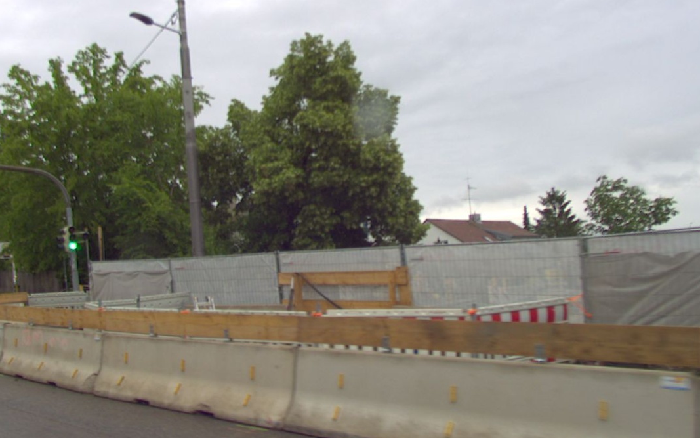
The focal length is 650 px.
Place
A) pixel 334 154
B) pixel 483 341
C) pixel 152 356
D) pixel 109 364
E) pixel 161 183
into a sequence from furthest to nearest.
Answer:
pixel 161 183 > pixel 334 154 > pixel 109 364 > pixel 152 356 > pixel 483 341

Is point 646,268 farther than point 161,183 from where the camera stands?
No

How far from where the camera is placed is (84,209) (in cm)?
2874

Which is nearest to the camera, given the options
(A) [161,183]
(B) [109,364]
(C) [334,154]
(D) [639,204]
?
(B) [109,364]

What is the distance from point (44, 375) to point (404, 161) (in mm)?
9762

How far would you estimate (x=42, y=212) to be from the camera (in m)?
28.8

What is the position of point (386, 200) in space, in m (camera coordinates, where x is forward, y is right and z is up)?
(16.67, 0.85, 0.44)

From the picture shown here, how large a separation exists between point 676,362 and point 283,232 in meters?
14.9

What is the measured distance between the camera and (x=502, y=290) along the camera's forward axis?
38.7ft

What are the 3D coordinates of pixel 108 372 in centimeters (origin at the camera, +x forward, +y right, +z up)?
(829, -322, -198)

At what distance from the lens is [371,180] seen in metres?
16.3

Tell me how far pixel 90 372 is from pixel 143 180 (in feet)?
55.1

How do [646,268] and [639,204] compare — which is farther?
[639,204]

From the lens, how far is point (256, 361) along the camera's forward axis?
6.86 m

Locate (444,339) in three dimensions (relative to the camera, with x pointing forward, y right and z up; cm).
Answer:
(575, 80, -102)

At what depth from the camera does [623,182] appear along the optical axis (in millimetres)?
37984

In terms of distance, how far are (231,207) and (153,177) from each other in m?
7.91

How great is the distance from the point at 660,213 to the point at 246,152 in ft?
85.1

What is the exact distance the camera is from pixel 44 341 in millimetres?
9732

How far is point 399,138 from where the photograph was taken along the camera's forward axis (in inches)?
647

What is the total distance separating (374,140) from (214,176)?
506 centimetres

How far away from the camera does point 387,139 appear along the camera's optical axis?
16295mm

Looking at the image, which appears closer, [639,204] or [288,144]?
[288,144]
